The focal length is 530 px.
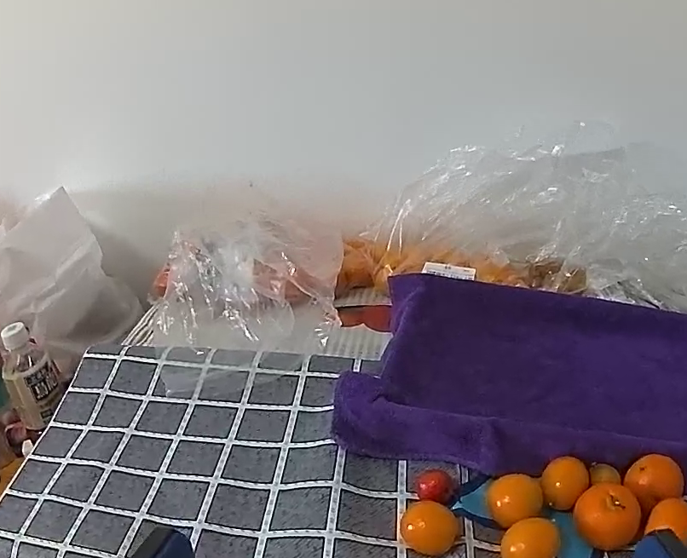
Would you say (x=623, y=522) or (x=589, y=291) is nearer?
(x=623, y=522)

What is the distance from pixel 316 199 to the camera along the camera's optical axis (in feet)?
2.12

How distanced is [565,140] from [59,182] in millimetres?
694

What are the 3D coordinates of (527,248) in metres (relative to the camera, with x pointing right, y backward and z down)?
(0.204, -0.563, -0.039)

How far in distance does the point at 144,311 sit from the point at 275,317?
1.166 ft

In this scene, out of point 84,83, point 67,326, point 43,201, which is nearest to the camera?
point 43,201

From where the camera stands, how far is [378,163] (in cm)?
61.7

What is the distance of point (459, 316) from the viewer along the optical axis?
0.48 meters

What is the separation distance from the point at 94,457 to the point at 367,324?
0.934 feet

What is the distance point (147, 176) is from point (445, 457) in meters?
0.55

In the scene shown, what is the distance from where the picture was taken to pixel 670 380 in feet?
1.30

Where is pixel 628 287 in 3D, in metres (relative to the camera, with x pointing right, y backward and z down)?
(0.296, -0.491, 0.000)

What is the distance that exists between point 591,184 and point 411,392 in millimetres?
349

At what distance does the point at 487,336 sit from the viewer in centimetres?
47.1

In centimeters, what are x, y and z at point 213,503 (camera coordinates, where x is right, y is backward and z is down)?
(-8.8, -30.8, 14.1)

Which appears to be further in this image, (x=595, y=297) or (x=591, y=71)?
(x=591, y=71)

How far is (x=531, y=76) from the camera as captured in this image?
546mm

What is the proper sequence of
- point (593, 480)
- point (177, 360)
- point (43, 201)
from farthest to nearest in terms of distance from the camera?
1. point (43, 201)
2. point (177, 360)
3. point (593, 480)

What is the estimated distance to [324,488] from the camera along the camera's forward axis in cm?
31.0

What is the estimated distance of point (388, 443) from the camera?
0.34 metres

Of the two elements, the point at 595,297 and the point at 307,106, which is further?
the point at 307,106

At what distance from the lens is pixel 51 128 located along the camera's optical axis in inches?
26.30

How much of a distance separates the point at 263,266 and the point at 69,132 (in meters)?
0.42
